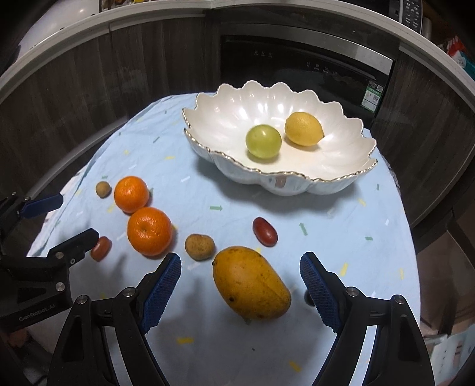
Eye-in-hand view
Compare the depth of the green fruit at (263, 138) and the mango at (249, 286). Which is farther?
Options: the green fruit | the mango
the green fruit
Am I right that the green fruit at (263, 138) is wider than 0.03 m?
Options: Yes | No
Yes
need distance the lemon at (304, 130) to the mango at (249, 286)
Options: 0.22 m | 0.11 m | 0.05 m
0.22 m
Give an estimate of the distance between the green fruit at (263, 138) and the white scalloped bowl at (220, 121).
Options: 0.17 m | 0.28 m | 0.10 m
0.10 m
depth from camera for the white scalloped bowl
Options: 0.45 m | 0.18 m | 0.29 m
0.29 m
